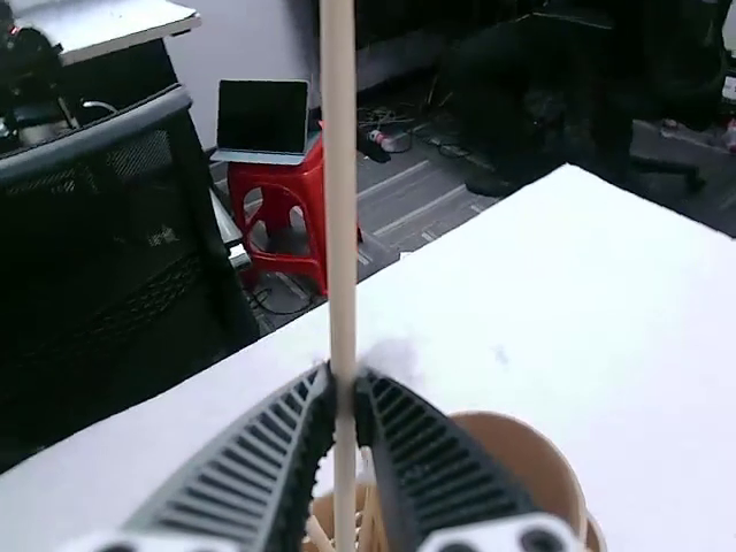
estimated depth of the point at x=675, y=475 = 35.7 centimeters
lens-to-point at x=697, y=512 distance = 33.8 centimeters
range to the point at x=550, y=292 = 49.1 centimeters
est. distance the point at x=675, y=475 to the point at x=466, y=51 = 166.9 centimeters
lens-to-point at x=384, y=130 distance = 240.7 centimeters
